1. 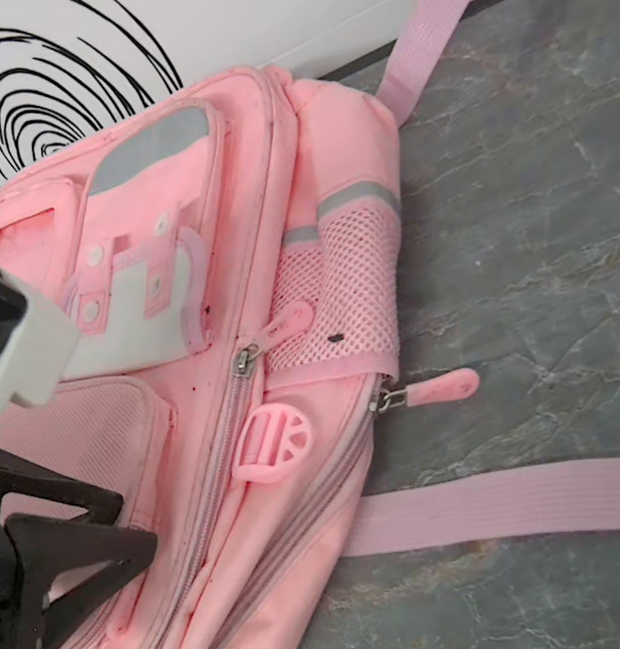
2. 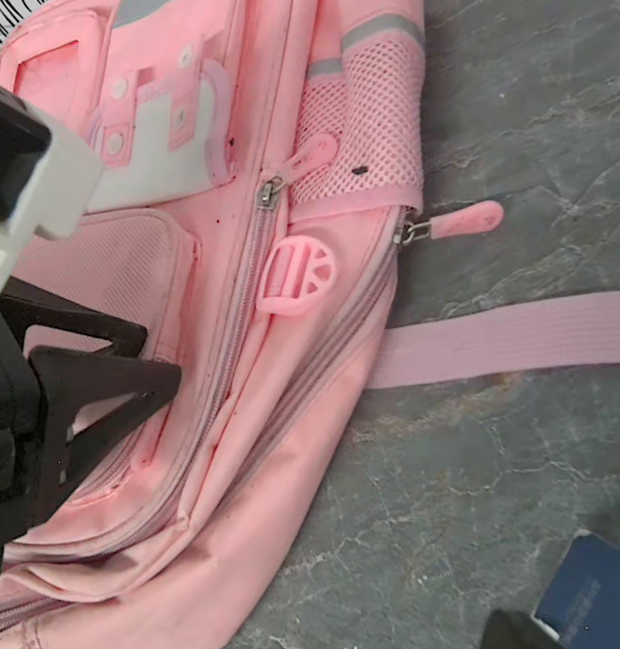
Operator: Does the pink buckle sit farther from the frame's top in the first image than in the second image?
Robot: Yes.
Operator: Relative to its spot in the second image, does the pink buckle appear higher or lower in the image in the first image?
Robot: Lower.
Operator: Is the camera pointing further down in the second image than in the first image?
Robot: Yes.
